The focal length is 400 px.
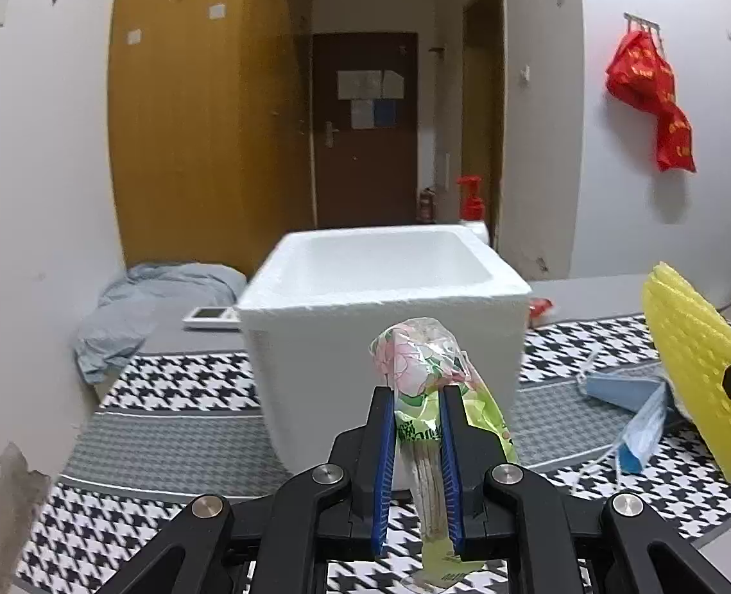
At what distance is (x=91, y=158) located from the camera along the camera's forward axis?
116.0 centimetres

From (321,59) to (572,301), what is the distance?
3.717 m

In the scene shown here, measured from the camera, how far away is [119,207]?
54.28 inches

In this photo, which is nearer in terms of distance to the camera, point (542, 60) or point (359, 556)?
point (359, 556)

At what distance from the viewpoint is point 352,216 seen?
13.113ft

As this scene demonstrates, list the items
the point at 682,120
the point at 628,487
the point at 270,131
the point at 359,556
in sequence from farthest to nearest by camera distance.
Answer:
1. the point at 270,131
2. the point at 682,120
3. the point at 628,487
4. the point at 359,556

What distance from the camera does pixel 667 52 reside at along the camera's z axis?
1063mm

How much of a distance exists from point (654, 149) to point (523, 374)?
149.6 centimetres

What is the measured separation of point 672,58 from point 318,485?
6.410 feet

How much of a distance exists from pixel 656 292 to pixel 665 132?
1.610m

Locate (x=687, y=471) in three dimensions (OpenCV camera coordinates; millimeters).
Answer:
(275, 157, 234)

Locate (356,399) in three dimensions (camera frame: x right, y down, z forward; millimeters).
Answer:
(-6, 64, 241)

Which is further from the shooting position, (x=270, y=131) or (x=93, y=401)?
(x=270, y=131)

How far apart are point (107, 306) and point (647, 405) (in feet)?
4.984

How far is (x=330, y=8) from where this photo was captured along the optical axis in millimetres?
3139

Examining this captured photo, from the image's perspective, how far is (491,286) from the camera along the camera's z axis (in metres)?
0.226

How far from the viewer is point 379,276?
14.78 inches

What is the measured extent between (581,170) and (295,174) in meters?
2.006

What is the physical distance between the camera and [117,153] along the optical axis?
1.291 metres

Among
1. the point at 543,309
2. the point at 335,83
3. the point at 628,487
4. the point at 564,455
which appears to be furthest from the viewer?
the point at 335,83

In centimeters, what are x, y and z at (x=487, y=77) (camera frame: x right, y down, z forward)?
(83.8, -159.4, 244.5)

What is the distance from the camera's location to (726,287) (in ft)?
4.983

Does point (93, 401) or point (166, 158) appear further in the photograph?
point (166, 158)
